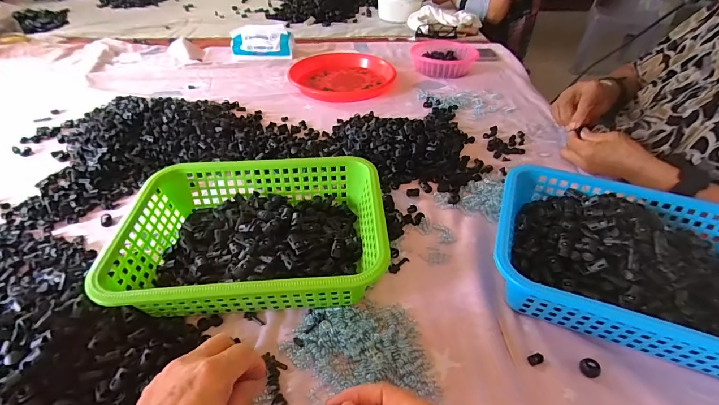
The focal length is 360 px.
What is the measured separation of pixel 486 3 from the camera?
1296 mm

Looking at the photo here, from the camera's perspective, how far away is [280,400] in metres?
0.34

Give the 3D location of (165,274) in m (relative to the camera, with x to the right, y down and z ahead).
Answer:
(-0.229, 0.085, 0.426)

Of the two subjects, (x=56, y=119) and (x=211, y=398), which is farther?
(x=56, y=119)

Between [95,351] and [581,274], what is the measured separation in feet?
1.65

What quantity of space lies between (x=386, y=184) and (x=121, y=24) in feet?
4.02

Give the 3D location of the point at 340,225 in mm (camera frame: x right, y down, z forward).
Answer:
(-25, 31, 480)

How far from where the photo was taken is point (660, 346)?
351mm

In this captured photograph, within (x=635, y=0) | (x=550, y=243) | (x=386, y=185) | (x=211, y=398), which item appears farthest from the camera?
(x=635, y=0)

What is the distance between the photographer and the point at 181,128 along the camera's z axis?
2.067 feet

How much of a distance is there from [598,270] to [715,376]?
136mm

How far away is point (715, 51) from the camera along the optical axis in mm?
574

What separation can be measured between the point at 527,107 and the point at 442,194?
0.39 m

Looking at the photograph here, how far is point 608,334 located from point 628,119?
1.546ft

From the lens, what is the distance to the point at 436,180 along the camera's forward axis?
0.59 m

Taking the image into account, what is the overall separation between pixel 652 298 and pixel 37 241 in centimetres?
73.9

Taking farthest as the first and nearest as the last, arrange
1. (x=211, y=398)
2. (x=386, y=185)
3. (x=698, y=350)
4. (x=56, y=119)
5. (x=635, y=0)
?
(x=635, y=0) > (x=56, y=119) > (x=386, y=185) > (x=698, y=350) > (x=211, y=398)

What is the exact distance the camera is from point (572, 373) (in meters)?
0.36

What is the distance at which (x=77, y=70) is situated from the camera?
0.94m

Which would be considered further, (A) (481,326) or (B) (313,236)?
(B) (313,236)

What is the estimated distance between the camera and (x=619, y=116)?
0.68 m

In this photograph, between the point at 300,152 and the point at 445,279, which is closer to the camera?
the point at 445,279

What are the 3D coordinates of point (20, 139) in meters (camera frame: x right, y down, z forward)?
(-0.638, -0.119, 0.677)
